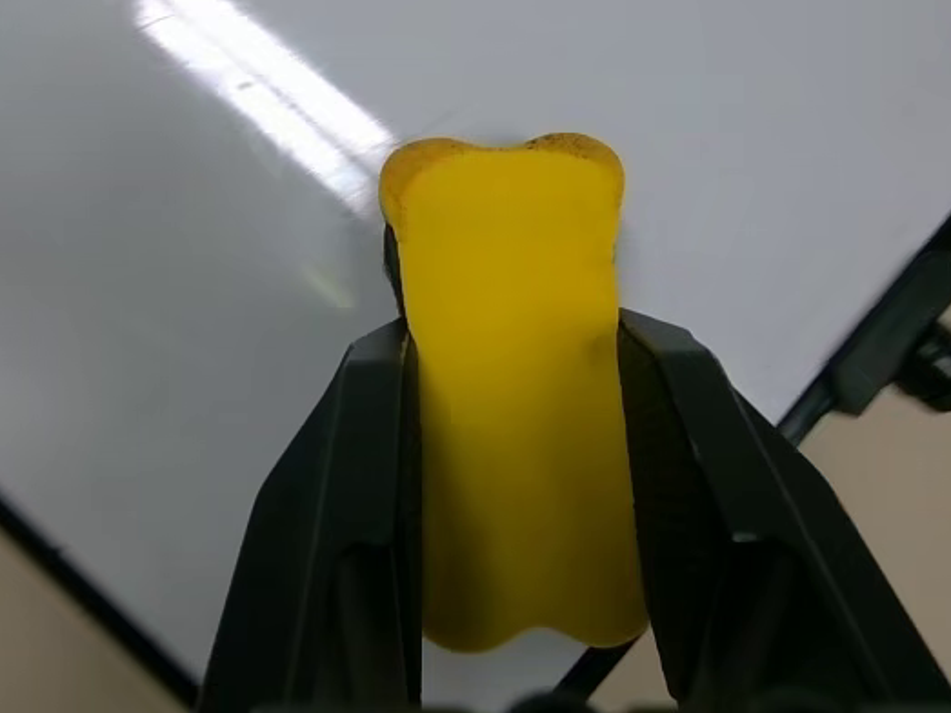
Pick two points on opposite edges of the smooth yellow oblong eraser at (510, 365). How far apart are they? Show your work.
Real size ≈ 6.2 cm
Edges: (499, 148), (525, 629)
Size in the image = sqrt((525 - 499)^2 + (629 - 148)^2) = 482 px
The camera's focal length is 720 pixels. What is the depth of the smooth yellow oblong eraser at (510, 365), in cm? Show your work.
Depth = focal length * real size / size in the image = 720 * 6.2 / 482 = 9.3 cm
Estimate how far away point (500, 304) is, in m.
0.09
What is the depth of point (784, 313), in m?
0.12
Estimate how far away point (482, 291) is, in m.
0.09
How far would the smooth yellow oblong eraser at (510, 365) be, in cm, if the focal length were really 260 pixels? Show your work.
Depth = focal length * real size / size in the image = 260 * 6.2 / 482 = 3.3 cm
